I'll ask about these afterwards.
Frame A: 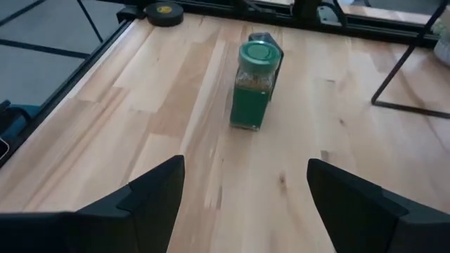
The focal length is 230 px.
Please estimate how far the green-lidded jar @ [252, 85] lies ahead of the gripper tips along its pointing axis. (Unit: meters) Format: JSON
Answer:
{"estimate_m": 0.155}
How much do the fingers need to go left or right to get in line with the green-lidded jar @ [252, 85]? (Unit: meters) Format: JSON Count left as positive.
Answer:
{"left_m": -0.019}
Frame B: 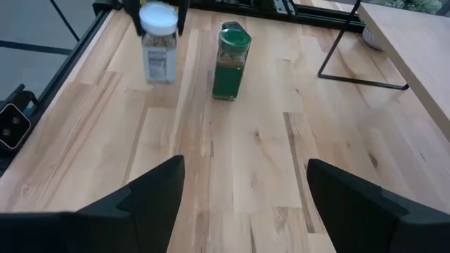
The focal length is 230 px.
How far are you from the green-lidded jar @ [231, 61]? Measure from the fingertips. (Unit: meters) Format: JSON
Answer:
{"estimate_m": 0.246}
